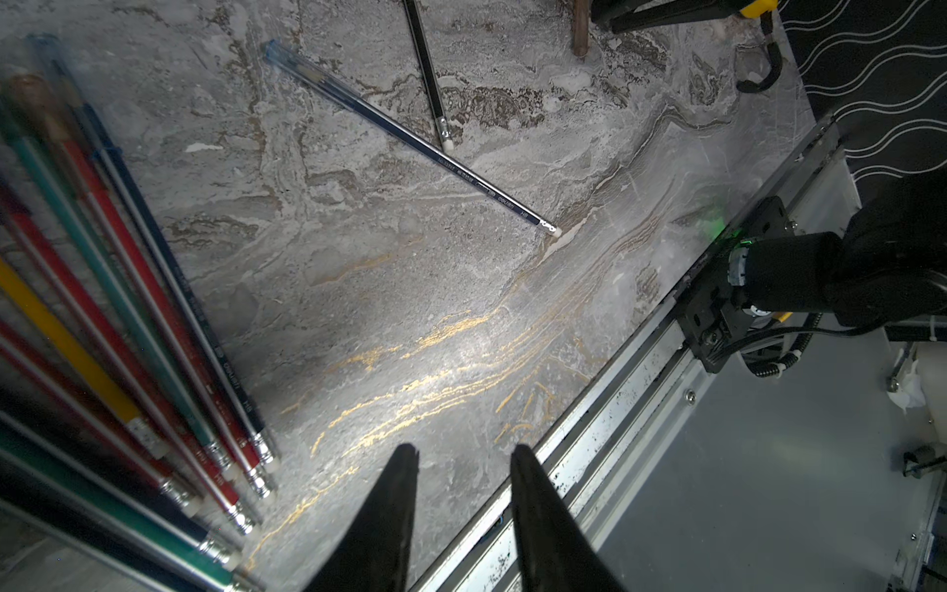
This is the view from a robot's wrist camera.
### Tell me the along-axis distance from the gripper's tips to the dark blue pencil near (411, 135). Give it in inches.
5.9 inches.

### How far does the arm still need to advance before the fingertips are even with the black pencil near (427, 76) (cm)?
17.1 centimeters.

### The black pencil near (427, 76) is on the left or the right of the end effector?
Left.

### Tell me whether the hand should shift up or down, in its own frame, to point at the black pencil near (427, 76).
Up.

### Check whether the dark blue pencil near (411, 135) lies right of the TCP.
No.

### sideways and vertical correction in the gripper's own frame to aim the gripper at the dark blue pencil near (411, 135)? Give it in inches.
1.3 inches left, 2.8 inches up.

